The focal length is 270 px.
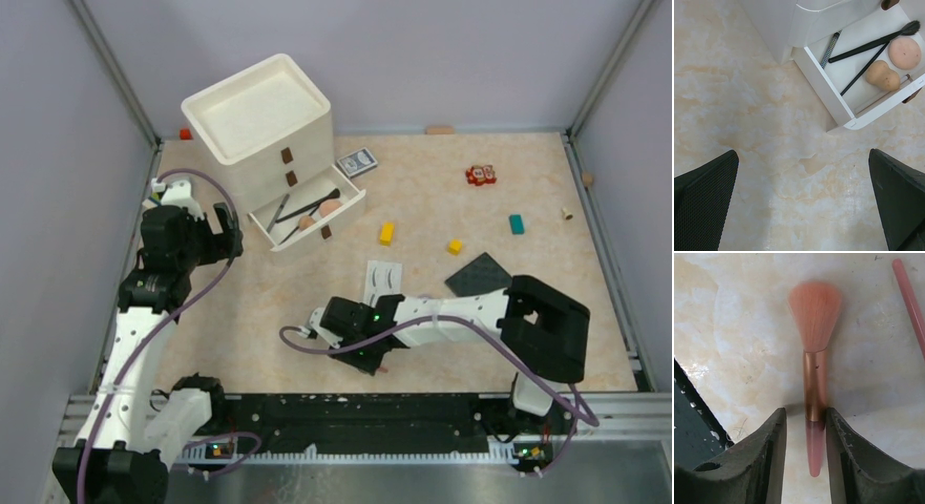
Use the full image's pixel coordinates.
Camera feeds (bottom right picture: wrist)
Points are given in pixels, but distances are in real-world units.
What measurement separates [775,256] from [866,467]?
87 mm

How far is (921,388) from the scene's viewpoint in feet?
0.442

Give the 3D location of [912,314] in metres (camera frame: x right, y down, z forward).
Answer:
(0.049, -0.028, 0.114)

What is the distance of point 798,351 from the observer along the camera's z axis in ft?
0.433

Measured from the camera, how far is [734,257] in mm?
112

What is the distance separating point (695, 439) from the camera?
0.170 meters

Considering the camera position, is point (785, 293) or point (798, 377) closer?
point (785, 293)

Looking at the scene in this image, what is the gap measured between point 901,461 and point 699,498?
5.91 inches

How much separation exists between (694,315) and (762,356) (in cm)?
3.6

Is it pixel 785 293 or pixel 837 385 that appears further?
pixel 837 385

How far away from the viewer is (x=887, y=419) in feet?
0.485

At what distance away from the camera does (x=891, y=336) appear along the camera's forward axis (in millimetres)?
122

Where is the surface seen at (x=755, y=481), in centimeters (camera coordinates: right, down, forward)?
(-1.0, 2.4, 6.3)

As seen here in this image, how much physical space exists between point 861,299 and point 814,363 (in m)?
0.036

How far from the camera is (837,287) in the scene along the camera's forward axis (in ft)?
0.371

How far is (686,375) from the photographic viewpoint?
148 mm
